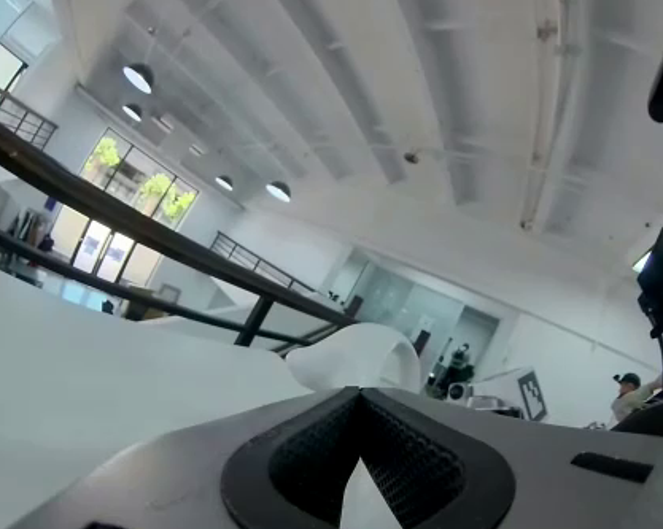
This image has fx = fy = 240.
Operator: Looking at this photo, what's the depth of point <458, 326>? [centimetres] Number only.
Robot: 568.8
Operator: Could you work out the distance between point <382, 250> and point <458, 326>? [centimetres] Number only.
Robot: 305.5
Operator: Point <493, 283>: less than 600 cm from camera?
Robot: Yep.
